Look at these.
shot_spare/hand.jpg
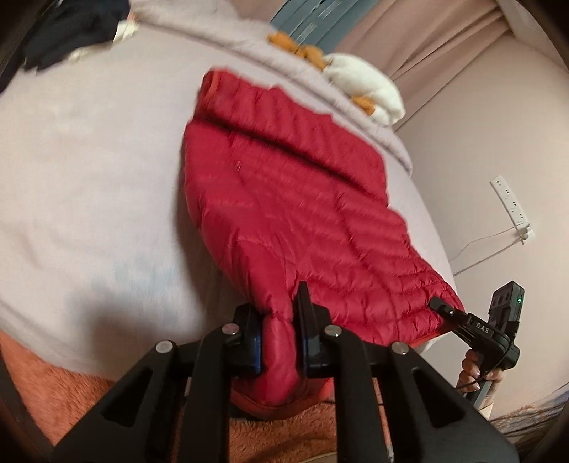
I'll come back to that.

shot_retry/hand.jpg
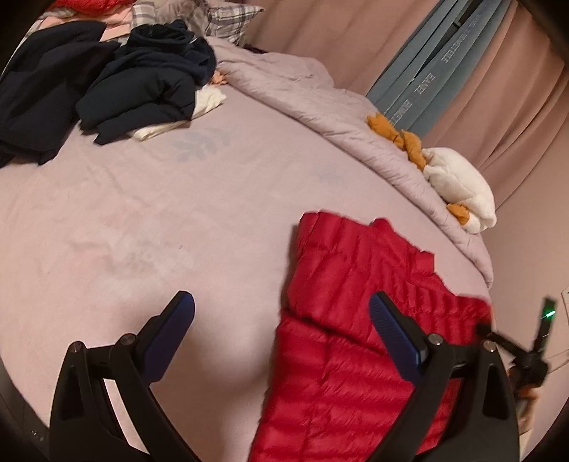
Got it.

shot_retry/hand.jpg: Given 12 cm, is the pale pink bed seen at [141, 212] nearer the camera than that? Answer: no
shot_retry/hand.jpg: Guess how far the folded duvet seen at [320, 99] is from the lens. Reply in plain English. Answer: I'd say 70.3 cm.
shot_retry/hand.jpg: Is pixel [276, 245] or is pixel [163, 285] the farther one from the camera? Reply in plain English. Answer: Farther: pixel [276, 245]
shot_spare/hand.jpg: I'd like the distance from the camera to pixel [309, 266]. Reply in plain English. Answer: Estimated at 21.0 cm.
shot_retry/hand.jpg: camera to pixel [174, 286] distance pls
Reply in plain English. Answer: Its depth is about 20.9 cm.
